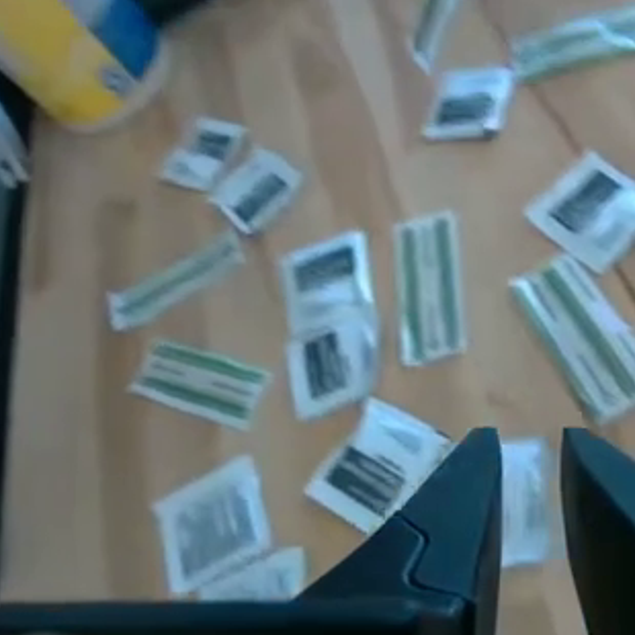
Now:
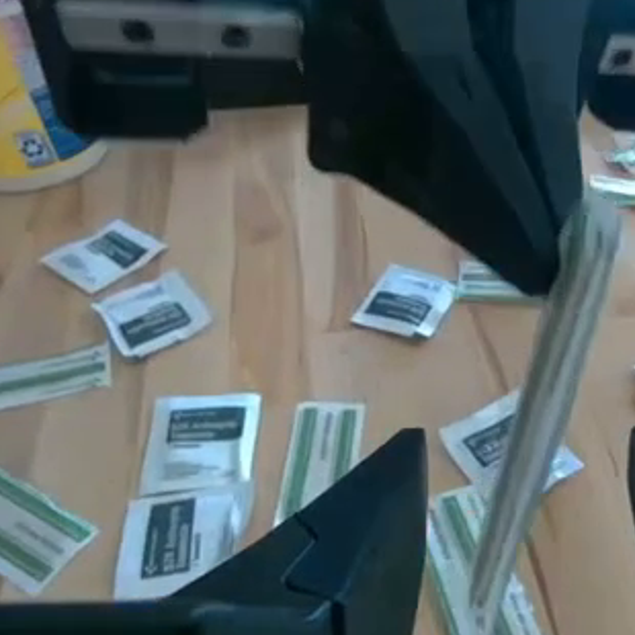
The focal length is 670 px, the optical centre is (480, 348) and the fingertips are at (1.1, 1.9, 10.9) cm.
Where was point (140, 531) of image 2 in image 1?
[301, 366]
